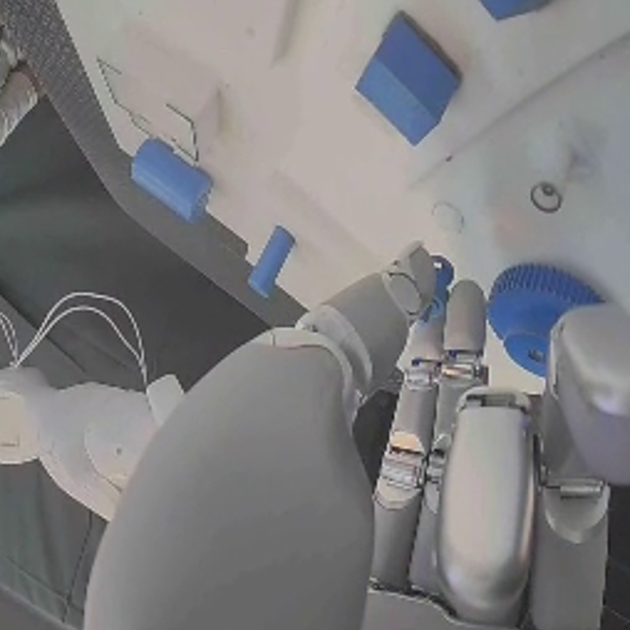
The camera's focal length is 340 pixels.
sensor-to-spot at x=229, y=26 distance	11.4cm
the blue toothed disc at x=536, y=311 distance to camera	12.0cm
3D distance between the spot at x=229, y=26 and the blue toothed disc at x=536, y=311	15.0cm
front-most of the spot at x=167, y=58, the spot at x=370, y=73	the spot at x=370, y=73
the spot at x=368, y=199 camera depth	16.2cm
